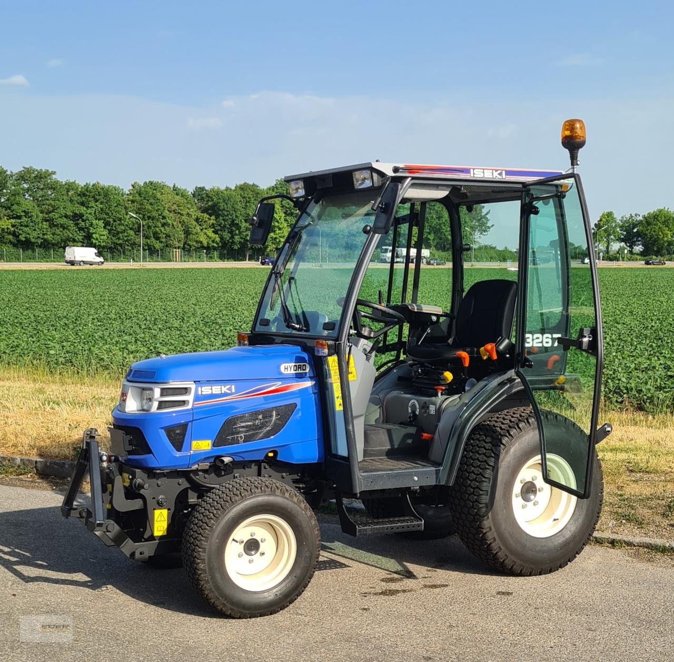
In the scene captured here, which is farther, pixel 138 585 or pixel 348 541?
pixel 348 541

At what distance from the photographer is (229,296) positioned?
37.2 meters

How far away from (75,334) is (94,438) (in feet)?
43.1

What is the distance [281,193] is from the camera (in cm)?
600

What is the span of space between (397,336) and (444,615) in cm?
225

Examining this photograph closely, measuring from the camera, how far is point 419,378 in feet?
20.4

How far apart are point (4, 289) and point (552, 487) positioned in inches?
1482

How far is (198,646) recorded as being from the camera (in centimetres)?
440

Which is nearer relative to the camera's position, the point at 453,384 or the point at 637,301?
the point at 453,384

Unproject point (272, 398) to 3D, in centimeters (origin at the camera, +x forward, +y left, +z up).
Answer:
(517, 39, -41)

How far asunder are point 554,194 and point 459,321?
1.17 meters

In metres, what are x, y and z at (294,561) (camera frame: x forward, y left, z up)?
(4.98, 0.25, -1.33)

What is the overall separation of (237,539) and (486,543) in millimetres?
1618

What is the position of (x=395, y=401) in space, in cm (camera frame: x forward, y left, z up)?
(607, -41, -49)

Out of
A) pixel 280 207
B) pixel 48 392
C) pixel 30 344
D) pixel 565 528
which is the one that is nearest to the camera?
pixel 565 528

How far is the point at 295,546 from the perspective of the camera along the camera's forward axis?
499cm

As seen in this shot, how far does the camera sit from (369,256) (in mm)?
5281

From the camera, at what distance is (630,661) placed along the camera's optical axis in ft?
13.8

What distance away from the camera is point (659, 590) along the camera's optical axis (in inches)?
208

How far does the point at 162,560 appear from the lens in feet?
19.0

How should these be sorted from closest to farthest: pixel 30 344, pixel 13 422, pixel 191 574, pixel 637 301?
pixel 191 574 → pixel 13 422 → pixel 30 344 → pixel 637 301

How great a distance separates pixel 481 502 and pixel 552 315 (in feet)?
4.26

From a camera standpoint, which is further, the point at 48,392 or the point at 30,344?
the point at 30,344
